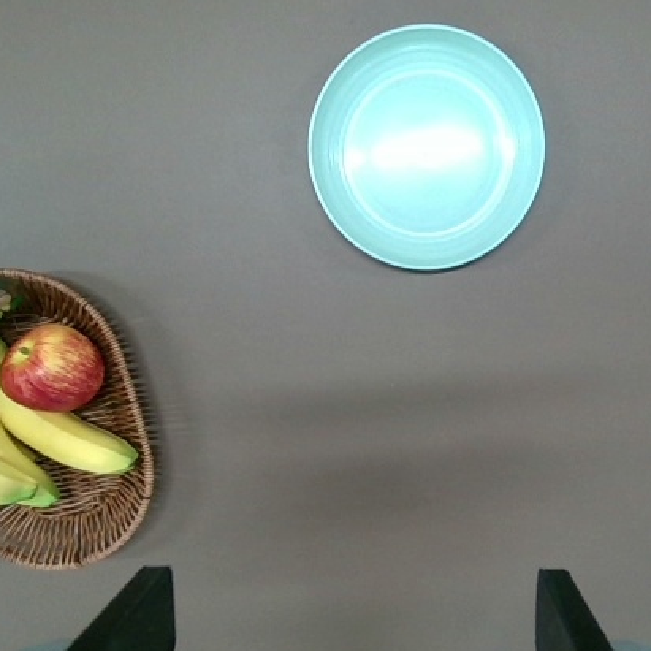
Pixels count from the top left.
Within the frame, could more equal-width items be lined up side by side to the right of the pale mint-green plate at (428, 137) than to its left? no
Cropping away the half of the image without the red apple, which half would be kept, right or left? left
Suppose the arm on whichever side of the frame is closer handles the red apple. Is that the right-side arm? no
